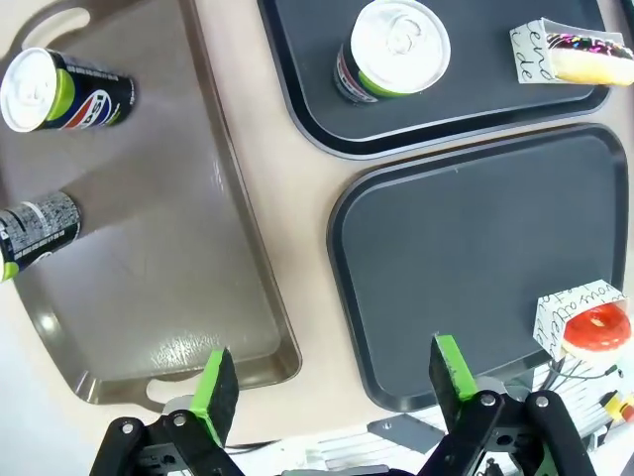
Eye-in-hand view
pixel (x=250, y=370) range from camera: 339mm
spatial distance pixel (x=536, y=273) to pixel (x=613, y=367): 497mm
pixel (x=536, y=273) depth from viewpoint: 333mm
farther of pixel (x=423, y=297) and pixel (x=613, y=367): Pixel (x=613, y=367)
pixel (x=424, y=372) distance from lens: 365mm
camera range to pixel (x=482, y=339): 356mm
